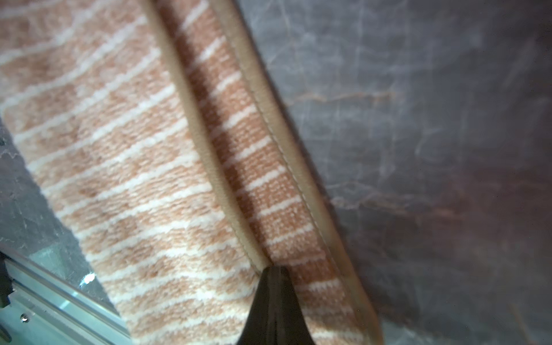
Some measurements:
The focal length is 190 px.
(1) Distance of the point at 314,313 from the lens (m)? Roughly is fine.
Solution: 0.09 meters
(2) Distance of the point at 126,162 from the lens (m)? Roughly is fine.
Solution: 0.09 meters
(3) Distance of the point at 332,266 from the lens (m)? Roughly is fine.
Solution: 0.09 meters
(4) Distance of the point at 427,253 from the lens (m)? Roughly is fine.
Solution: 0.08 meters
